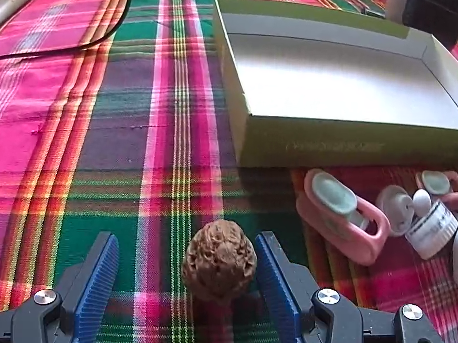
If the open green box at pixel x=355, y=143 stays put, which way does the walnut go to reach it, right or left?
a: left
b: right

b

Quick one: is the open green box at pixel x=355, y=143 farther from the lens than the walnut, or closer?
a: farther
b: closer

a

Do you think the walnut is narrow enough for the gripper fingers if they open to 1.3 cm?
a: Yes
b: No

b

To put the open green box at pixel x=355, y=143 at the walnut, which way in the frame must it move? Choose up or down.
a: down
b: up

a

